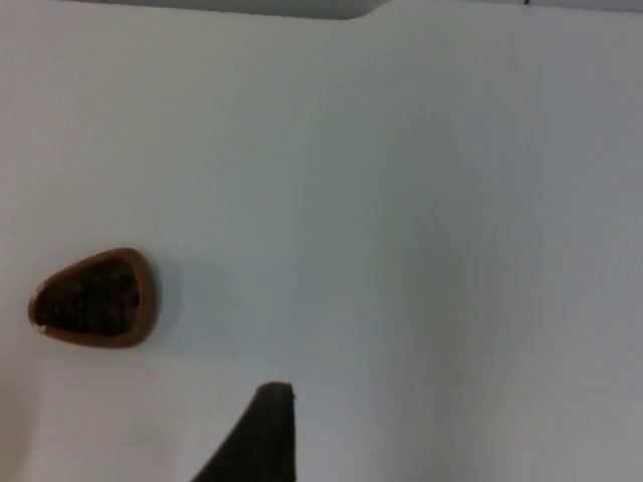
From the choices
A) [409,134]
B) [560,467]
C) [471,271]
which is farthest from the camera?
[409,134]

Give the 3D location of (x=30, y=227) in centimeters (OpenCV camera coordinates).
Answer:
(-23.5, -2.5, 50.2)

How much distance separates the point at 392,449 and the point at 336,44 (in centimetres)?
34.3

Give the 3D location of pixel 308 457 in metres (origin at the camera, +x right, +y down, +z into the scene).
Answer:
(-0.008, 0.141, 0.435)

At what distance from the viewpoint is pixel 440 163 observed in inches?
19.69

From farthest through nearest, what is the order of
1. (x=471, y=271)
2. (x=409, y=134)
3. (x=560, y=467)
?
(x=409, y=134) > (x=471, y=271) > (x=560, y=467)

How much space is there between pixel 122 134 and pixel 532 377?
38.3 centimetres

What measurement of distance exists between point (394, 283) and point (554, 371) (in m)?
0.130

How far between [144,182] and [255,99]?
11.8cm

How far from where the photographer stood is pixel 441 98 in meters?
0.519

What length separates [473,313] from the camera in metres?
0.460

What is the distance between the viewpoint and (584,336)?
17.72 inches

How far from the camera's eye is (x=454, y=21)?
0.543 metres

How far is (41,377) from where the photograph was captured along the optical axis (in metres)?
0.464

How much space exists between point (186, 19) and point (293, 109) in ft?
0.452

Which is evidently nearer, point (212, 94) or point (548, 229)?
point (548, 229)

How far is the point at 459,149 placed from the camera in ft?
1.651

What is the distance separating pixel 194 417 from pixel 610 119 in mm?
404

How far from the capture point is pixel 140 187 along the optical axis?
0.508m

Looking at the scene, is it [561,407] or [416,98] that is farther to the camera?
[416,98]

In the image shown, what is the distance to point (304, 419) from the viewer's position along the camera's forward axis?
17.45 inches

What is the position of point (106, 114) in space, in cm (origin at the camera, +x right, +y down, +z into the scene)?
(-18.4, -12.4, 53.1)

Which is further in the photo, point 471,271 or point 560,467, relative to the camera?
point 471,271
